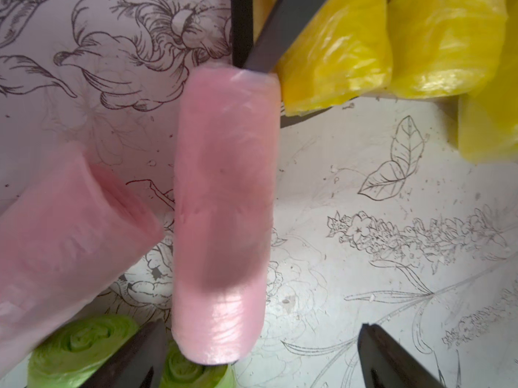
### Would a robot that believes the pink roll near (230,100) is further right than the green roll near (64,361) in this view be mistaken?
A: yes
B: no
B

### Scanning the image column by column from right to left, which do you reach first, the pink roll near (230,100) or the green roll near (64,361)?
A: the pink roll
B: the green roll
A

### Cropping slivers off the image's lower edge, which object is lost sooner, the green roll near (64,361) or the pink roll near (230,100)?
A: the pink roll
B: the green roll
B

